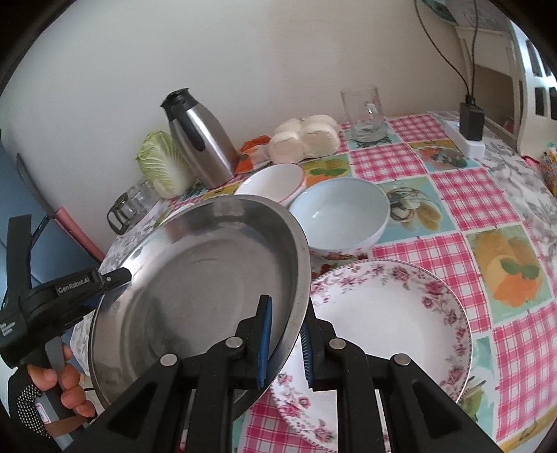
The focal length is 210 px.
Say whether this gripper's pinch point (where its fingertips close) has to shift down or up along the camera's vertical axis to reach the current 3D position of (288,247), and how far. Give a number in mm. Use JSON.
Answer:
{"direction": "up", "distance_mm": 35}

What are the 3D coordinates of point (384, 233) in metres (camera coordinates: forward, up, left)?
(0.244, 0.015, -0.126)

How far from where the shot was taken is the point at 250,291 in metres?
0.16

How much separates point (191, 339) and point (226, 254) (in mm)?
80

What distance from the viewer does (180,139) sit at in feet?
1.42

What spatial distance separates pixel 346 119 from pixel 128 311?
25.35 inches

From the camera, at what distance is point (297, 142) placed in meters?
0.39

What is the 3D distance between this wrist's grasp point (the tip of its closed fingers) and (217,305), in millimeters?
62

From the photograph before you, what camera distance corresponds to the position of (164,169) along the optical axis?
19.73 inches

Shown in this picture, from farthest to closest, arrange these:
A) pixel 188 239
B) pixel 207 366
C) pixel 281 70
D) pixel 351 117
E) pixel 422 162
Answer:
1. pixel 281 70
2. pixel 351 117
3. pixel 422 162
4. pixel 188 239
5. pixel 207 366

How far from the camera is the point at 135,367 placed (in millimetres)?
135

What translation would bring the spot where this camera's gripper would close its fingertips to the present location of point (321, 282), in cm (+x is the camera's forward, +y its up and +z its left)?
(7.8, 0.0, -3.8)

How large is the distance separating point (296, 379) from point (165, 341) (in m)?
0.12

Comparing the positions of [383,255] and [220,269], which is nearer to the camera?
[220,269]

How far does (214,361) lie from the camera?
65 millimetres

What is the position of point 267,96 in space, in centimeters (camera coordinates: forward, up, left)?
(49.2, 41.8, 4.2)

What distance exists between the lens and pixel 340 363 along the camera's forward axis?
68 millimetres

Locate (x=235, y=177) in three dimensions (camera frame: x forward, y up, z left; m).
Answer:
(0.516, 0.174, 0.120)

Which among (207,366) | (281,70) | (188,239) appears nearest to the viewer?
(207,366)

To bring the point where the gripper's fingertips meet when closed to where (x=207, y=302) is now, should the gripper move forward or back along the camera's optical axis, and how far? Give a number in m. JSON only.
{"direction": "forward", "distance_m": 0.035}

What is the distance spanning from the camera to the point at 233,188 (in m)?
0.47

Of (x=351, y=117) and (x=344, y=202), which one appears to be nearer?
(x=344, y=202)

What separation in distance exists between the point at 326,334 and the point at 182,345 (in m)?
0.12

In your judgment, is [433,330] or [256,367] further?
[433,330]

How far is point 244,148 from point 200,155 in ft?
0.39

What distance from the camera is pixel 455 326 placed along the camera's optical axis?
0.13 m

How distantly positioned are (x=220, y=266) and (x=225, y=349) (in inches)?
4.55
